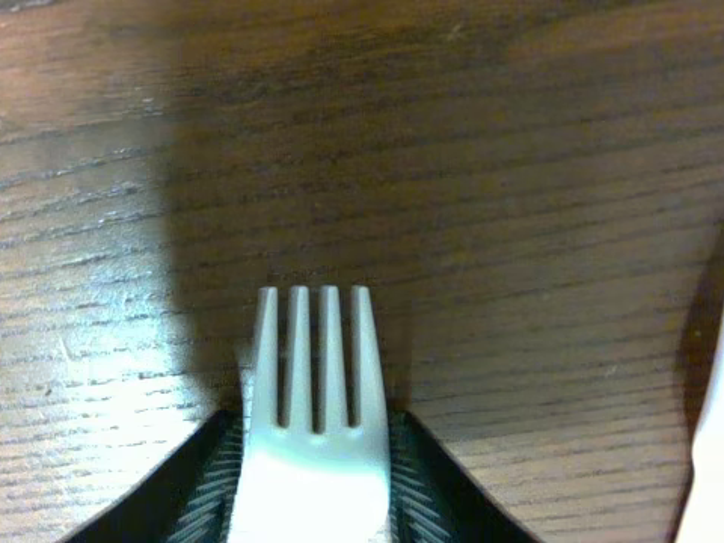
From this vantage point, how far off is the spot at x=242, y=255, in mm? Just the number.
81
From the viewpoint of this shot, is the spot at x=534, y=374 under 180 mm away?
yep
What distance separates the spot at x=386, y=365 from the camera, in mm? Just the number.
92
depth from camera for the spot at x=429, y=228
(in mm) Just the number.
82
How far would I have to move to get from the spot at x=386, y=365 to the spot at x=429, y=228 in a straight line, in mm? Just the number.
27
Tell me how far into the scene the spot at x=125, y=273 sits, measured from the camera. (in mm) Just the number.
81
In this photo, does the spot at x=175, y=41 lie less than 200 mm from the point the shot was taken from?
yep
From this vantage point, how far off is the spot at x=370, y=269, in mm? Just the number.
84
